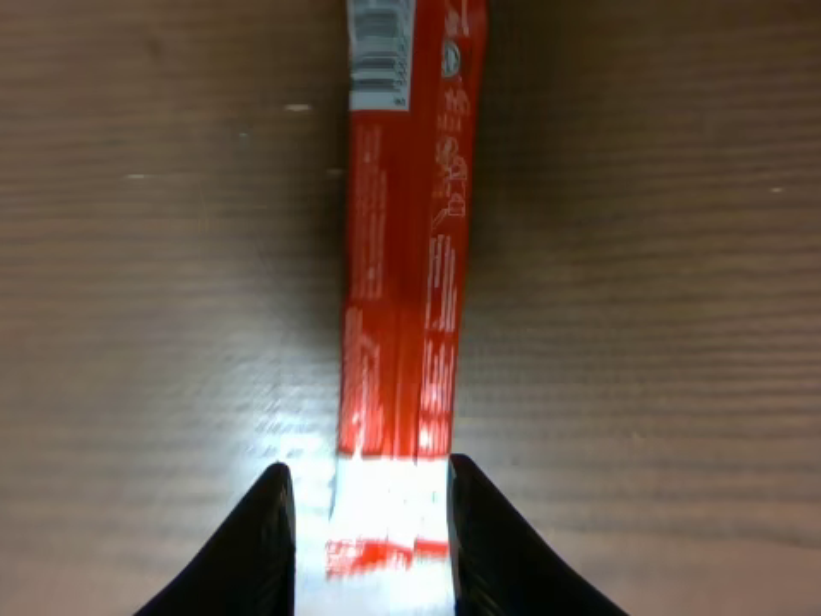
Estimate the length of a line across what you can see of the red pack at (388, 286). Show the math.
Physical size ≈ 2.7 cm
Edges: (349, 285), (462, 289)
Size in pixels = √((462 − 349)² + (289 − 285)²) = 113 px
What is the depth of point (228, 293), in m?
0.144
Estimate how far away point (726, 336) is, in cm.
13.9
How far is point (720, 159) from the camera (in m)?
0.132
